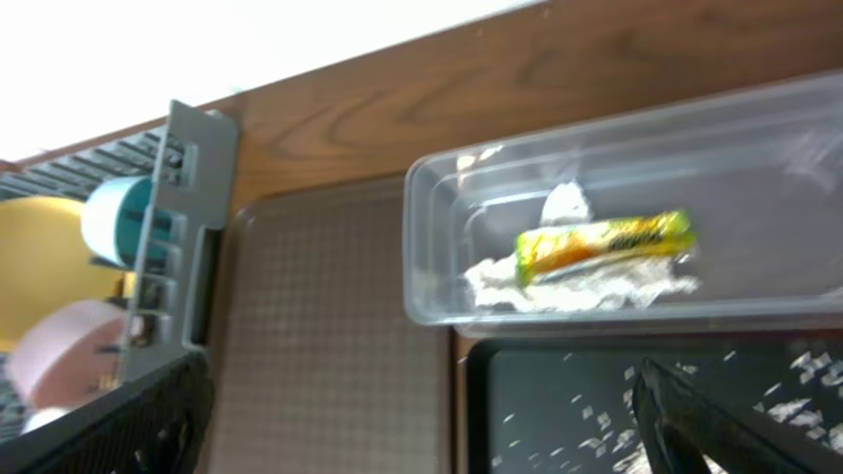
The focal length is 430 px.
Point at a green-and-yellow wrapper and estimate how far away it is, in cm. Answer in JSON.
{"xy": [551, 248], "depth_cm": 34.6}
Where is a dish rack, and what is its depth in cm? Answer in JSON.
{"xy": [182, 152], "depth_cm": 51.9}
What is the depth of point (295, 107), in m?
0.565
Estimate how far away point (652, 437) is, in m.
0.088
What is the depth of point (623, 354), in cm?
33.6
